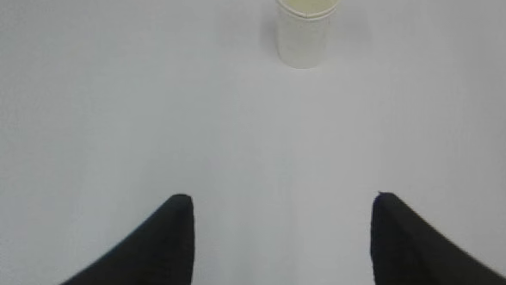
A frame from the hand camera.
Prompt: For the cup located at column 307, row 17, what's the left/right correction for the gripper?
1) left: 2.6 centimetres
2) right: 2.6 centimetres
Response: 2

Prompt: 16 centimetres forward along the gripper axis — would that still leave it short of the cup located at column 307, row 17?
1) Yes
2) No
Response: 1

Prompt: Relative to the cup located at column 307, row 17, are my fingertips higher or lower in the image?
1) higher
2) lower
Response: 2

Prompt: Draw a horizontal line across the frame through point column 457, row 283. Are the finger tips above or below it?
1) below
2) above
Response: 2

